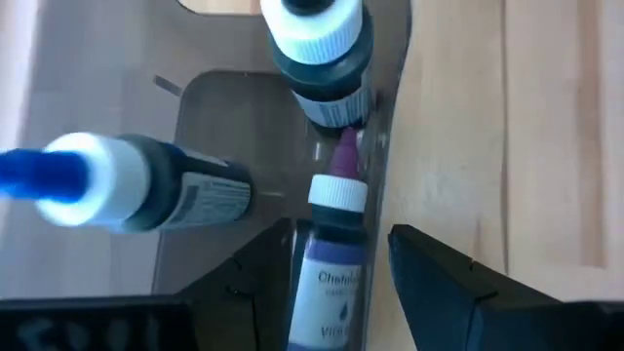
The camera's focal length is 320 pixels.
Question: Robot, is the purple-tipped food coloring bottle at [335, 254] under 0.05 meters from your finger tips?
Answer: Yep.

